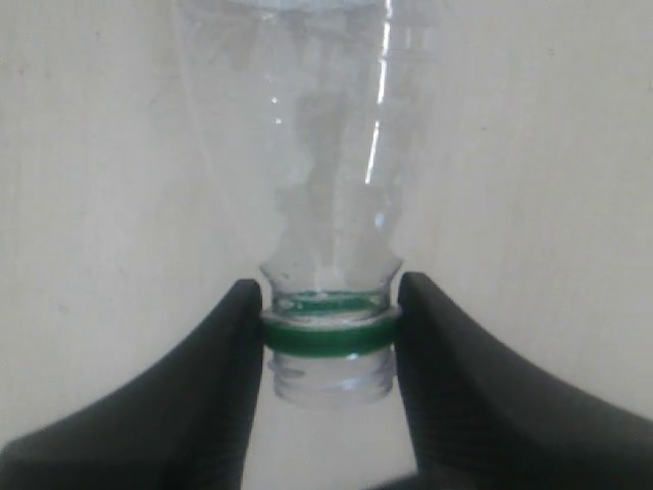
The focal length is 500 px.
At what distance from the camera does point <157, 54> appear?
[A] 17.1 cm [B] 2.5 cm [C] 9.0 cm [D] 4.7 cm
A
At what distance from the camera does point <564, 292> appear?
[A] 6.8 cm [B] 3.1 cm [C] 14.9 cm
C
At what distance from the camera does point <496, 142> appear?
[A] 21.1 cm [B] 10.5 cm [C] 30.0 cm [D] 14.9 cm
D
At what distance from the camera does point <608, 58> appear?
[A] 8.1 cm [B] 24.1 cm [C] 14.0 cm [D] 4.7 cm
C
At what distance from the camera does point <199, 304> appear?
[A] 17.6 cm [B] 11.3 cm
A
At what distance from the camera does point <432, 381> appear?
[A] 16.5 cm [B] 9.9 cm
B
